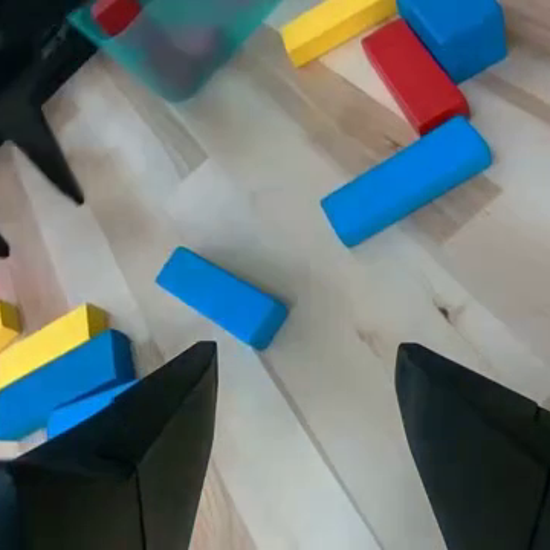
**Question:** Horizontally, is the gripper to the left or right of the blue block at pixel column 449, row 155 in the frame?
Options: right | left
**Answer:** left

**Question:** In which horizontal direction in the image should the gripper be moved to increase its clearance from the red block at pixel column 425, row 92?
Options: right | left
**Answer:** left

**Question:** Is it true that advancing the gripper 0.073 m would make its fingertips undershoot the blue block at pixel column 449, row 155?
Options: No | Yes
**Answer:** Yes

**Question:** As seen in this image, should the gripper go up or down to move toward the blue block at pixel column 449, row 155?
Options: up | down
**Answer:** up

